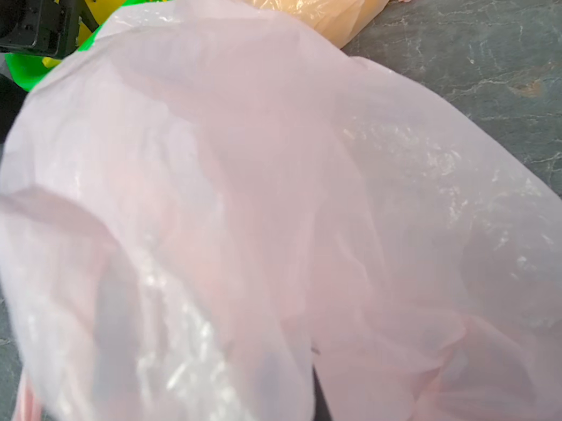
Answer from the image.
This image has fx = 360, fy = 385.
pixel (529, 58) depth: 26.9 centimetres
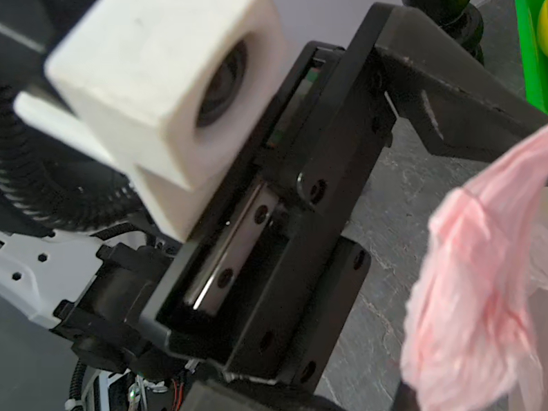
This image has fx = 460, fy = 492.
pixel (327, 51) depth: 14.0 centimetres
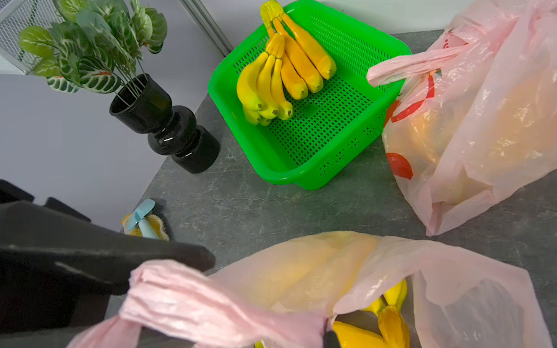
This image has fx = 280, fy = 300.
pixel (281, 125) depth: 56.4 centimetres
